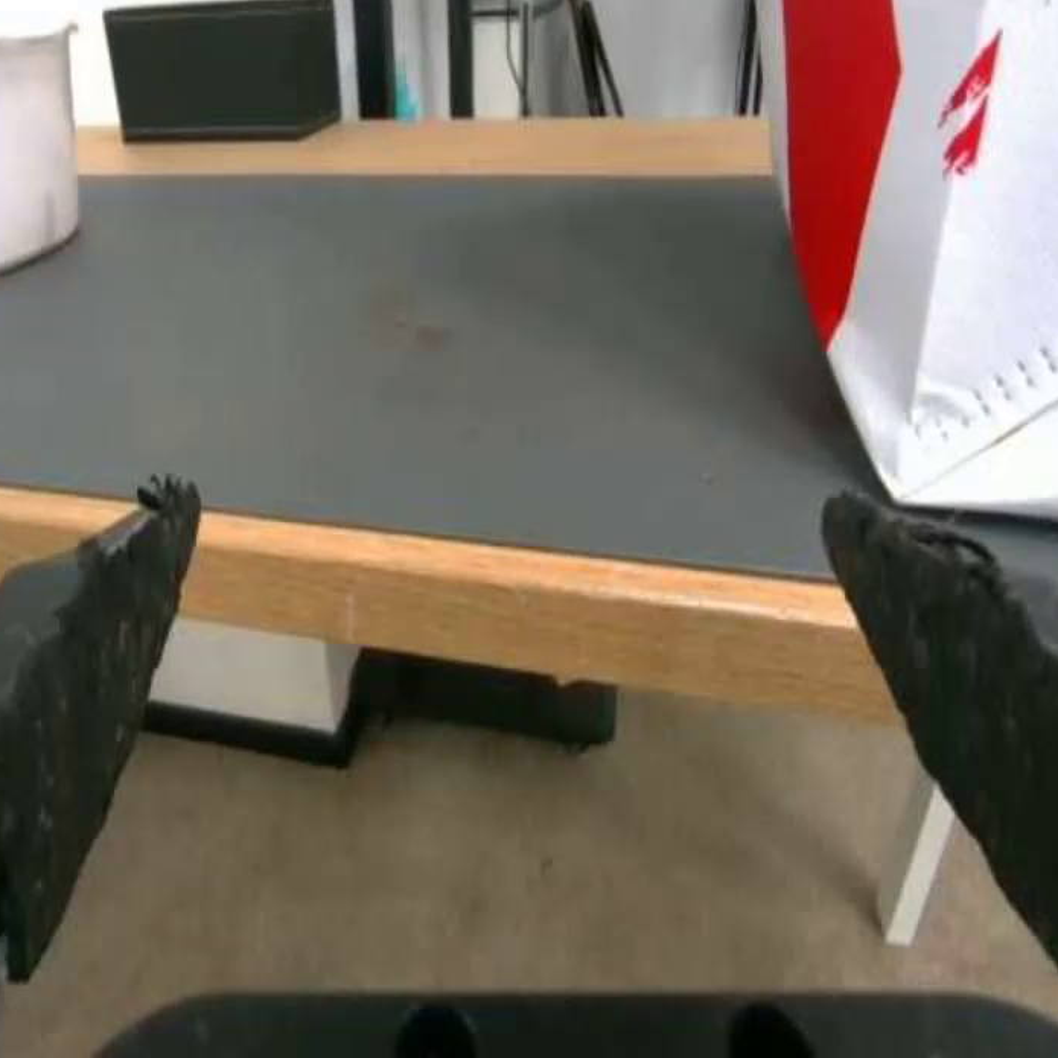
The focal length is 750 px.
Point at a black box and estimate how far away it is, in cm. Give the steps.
Position in the image: (242, 70)
Edges: (114, 79), (337, 64)
Size in pixels = sqrt((337 - 114)^2 + (79 - 64)^2) = 224 px
Real size ≈ 22.5 cm
Distance from the camera = focal length * real size / size in pixels = 750 * 22.5 / 224 = 75.3 cm
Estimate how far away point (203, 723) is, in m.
1.26
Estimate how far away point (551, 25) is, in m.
2.21
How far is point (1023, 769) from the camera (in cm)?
8.4
